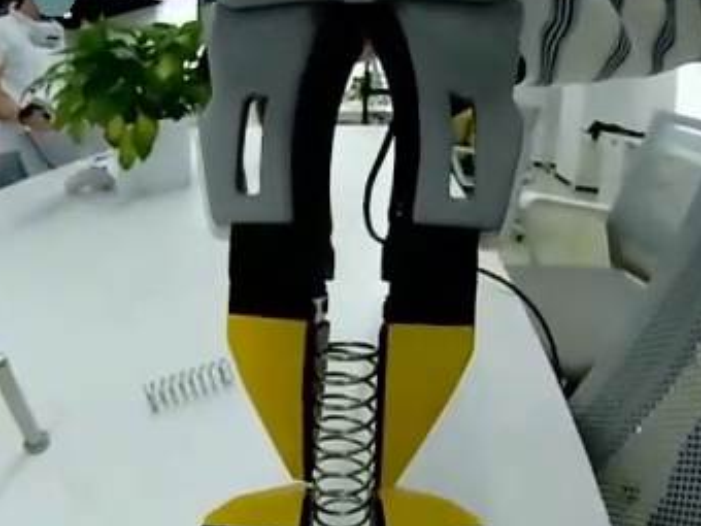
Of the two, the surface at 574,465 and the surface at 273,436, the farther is the surface at 574,465.
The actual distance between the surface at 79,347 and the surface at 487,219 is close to 30 cm.
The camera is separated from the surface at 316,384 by 11 cm.
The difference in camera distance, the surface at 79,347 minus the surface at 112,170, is -53 cm.
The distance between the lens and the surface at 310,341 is 10 cm.
